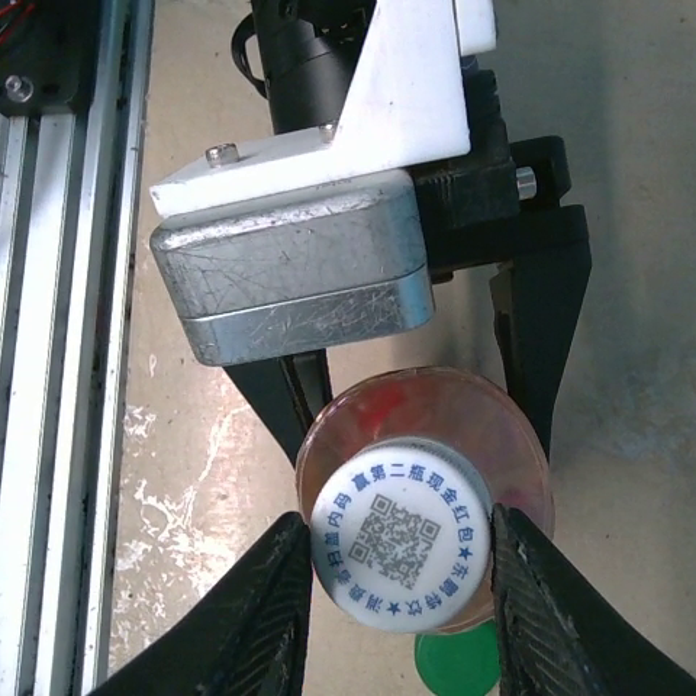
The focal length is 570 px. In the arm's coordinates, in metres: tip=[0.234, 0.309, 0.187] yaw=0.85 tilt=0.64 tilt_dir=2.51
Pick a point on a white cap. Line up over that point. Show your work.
White cap: at (403, 540)
Where the gripper would land: (400, 538)
Error right in the picture ≈ 0.001 m
Error up in the picture ≈ 0.000 m
Picture right, in the arm's axes = (cos(yaw), sin(yaw)) = (cos(0.85), sin(0.85)) = (0.660, 0.751)
Picture up, in the arm's axes = (-sin(yaw), cos(yaw)) = (-0.751, 0.660)
Move = error right × picture right + error up × picture up = 0.001 × (0.660, 0.751) + 0.000 × (-0.751, 0.660) = (0.001, 0.001) m
Goal = tip + move = (0.234, 0.309) + (0.001, 0.001) = (0.235, 0.310) m
Length of the move = √(0.001² + 0.001²) = 0.001 m
Lined up before the move (within 0.02 m)? 0.001 < 0.02, so yes
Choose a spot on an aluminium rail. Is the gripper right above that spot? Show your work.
Aluminium rail: at (28, 363)
Where the gripper would land: (400, 538)
Error right in the picture ≈ -0.215 m
Error up in the picture ≈ 0.057 m
Picture right, in the arm's axes = (cos(yaw), sin(yaw)) = (cos(0.85), sin(0.85)) = (0.660, 0.751)
Picture up, in the arm's axes = (-sin(yaw), cos(yaw)) = (-0.751, 0.660)
Move = error right × picture right + error up × picture up = -0.215 × (0.660, 0.751) + 0.057 × (-0.751, 0.660) = (-0.185, -0.124) m
Goal = tip + move = (0.234, 0.309) + (-0.185, -0.124) = (0.049, 0.185) m
Length of the move = √((-0.185)² + (-0.124)²) = 0.223 m
Lined up (within 0.02 m)? 0.223 ≥ 0.02, so no
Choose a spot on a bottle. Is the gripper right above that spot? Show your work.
Bottle: at (508, 435)
Where the gripper would land: (400, 538)
Error right in the picture ≈ 0.023 m
Error up in the picture ≈ 0.016 m
Picture right, in the arm's axes = (cos(yaw), sin(yaw)) = (cos(0.85), sin(0.85)) = (0.660, 0.751)
Picture up, in the arm's axes = (-sin(yaw), cos(yaw)) = (-0.751, 0.660)
Move = error right × picture right + error up × picture up = 0.023 × (0.660, 0.751) + 0.016 × (-0.751, 0.660) = (0.003, 0.028) m
Goal = tip + move = (0.234, 0.309) + (0.003, 0.028) = (0.237, 0.337) m
Length of the move = √(0.003² + 0.028²) = 0.028 m
Lined up (within 0.02 m)? 0.028 ≥ 0.02, so no
